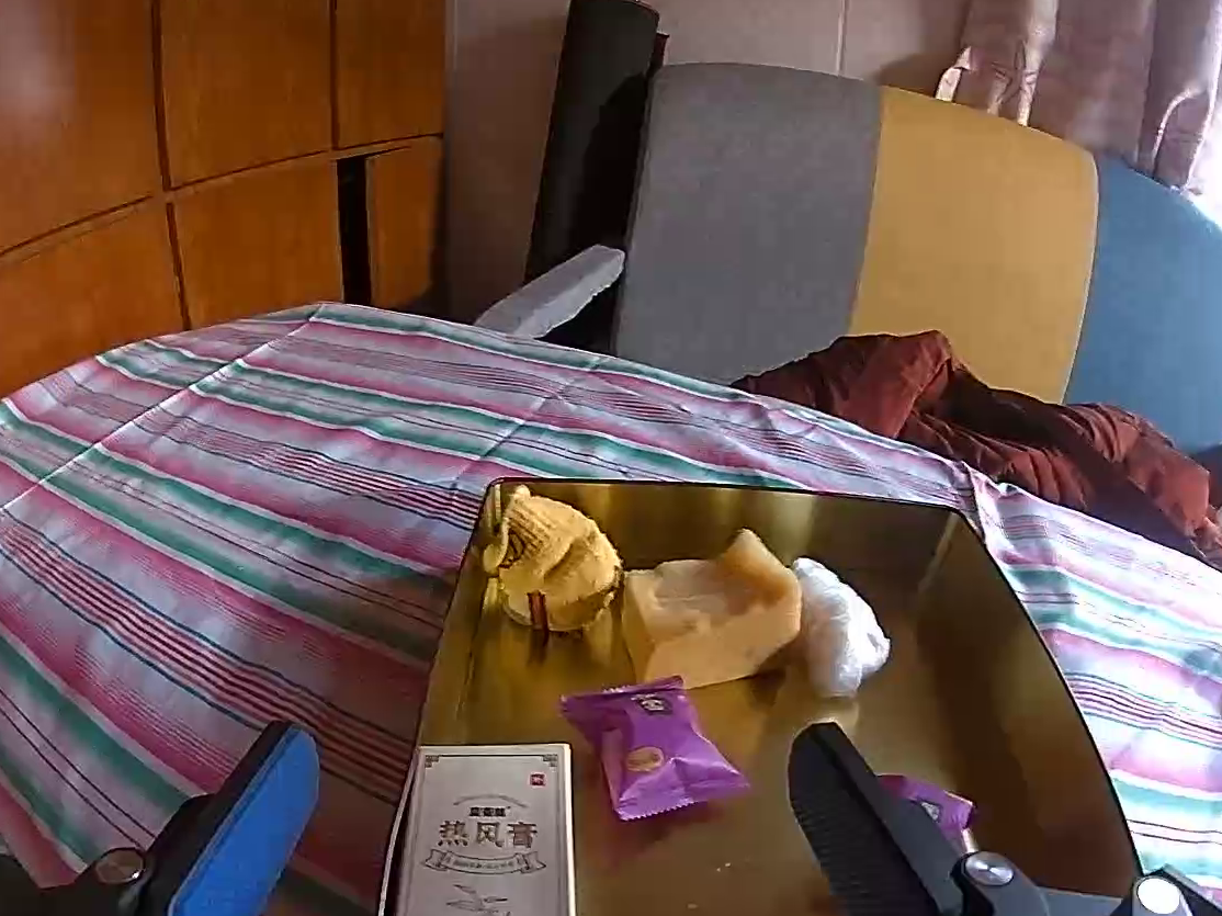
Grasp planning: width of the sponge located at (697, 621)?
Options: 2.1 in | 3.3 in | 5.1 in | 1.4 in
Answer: 3.3 in
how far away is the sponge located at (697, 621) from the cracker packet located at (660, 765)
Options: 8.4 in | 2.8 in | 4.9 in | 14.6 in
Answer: 2.8 in
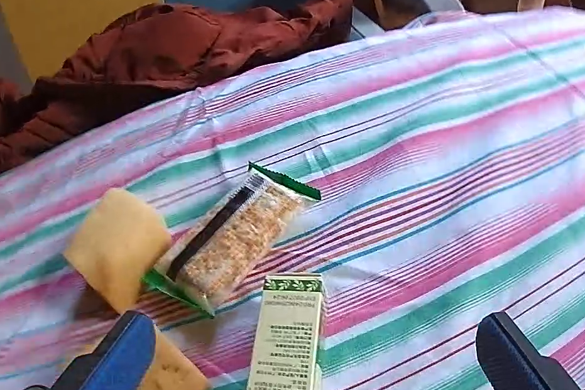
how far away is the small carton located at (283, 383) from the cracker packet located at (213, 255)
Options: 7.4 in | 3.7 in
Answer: 3.7 in
